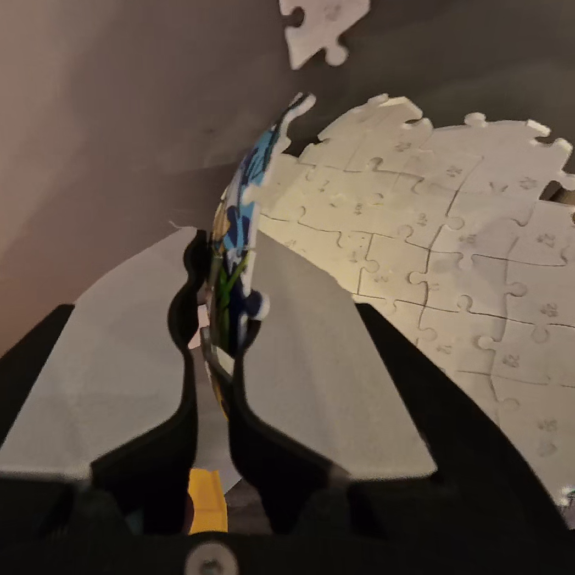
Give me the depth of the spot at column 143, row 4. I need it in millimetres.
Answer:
114 mm, roughly.
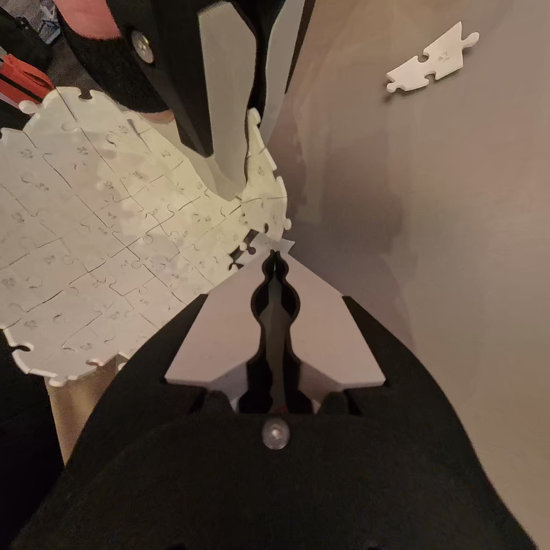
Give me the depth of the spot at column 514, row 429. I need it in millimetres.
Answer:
98 mm, roughly.
